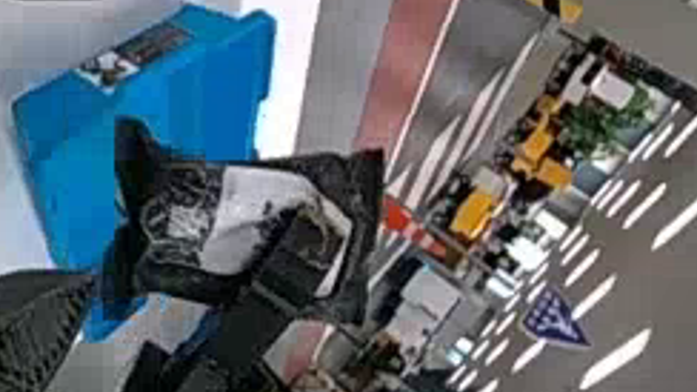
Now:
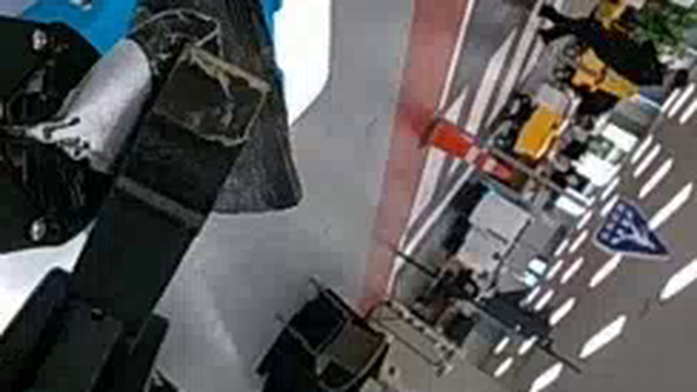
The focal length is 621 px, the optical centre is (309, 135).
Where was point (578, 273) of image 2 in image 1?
[502, 355]
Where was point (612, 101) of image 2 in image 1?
[546, 189]
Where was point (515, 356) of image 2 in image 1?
out of view
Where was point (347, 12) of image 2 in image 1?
[305, 82]
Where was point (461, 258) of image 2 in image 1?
[390, 331]
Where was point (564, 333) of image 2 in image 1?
out of view
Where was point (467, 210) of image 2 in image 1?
[400, 283]
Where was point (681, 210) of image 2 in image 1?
[603, 301]
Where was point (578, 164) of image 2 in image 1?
[510, 247]
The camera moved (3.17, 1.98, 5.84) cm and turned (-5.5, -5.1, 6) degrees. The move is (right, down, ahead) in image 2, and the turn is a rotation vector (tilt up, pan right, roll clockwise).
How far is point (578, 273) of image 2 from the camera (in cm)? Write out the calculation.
Match in image 1: (502, 355)
Lens distortion: small
With the camera's turn undone = (502, 355) rotated by (5.5, 5.1, -6) degrees = (577, 272)
Shift in x = 577 - 578 = -1 px, too small to triangulate
Depth by eye: about 746.7 cm
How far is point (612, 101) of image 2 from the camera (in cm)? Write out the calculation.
Match in image 1: (546, 189)
Lens distortion: small
With the camera's turn undone = (546, 189) rotated by (5.5, 5.1, -6) degrees = (613, 101)
Shift in x = 613 - 612 = 1 px, too small to triangulate
Depth by eye: about 875.6 cm
